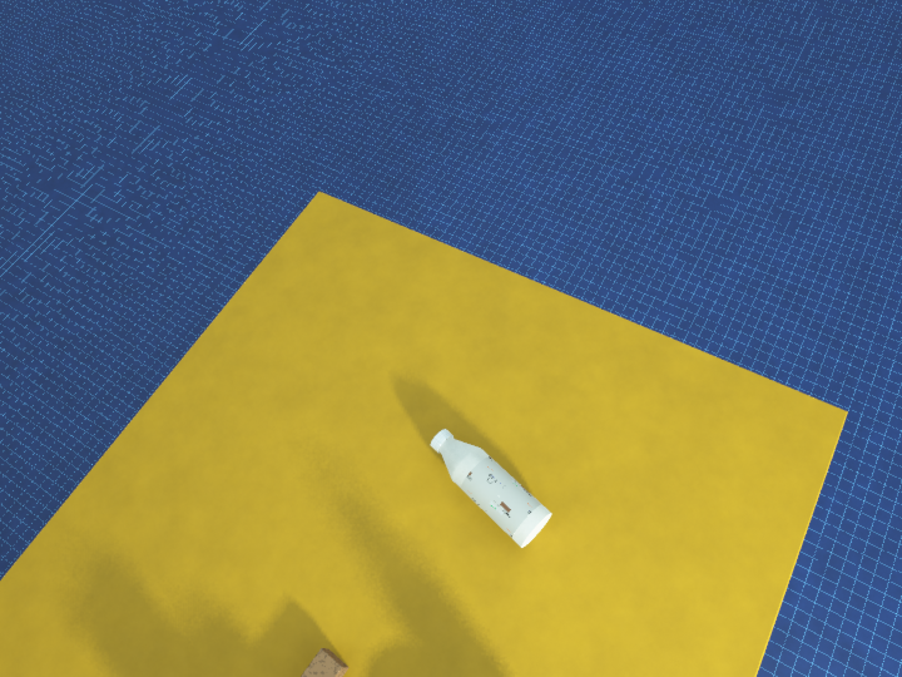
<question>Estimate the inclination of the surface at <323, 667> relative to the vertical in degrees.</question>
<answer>about 90 deg</answer>
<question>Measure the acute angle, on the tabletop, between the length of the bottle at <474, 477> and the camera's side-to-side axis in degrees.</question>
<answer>about 45 deg</answer>
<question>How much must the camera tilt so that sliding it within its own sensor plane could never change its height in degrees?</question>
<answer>about 29 deg</answer>
